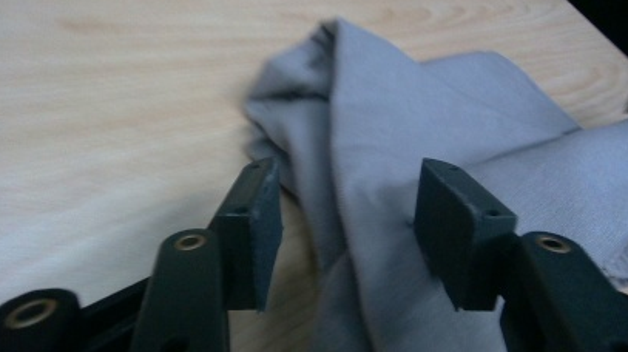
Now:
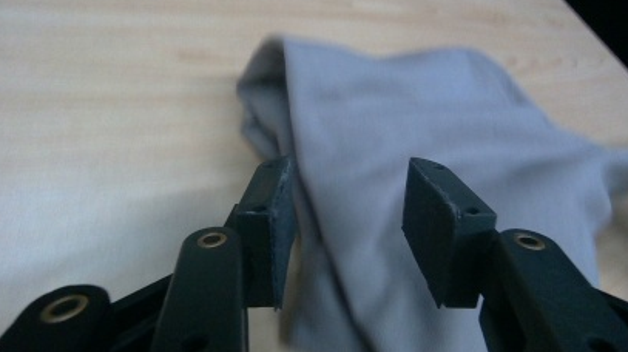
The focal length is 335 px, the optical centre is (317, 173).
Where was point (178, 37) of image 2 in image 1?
[62, 8]
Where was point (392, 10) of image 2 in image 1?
out of view
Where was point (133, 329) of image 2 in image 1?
on the gripper
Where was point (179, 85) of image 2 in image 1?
[64, 61]
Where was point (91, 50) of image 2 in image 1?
out of view
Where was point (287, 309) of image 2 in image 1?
hidden
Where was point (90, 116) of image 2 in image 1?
out of view
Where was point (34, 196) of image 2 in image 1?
out of view
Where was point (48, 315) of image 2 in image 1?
on the gripper
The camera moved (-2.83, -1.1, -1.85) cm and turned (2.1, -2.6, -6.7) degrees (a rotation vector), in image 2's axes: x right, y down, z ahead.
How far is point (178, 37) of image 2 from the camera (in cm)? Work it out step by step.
Same point in image 1: (62, 8)
Lens distortion: small
With the camera's turn undone = (62, 8) rotated by (-2.1, 2.6, 6.7) degrees = (108, 2)
Shift in x = 108 - 178 = -70 px
Pixels from centre = 108 - 317 = -209 px
Depth = (focal length * move right - pixels from centre * move ahead) / shift = (335 * (-2.83) - (-209) * (-1.85)) / (-70) = (-948.05 - 386.65) / (-70) = -1334.7 / (-70) = 19.1 cm
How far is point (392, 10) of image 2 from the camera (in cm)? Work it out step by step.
Same point in image 1: out of view, so can't triangulate
Depth ~ 28.9 cm
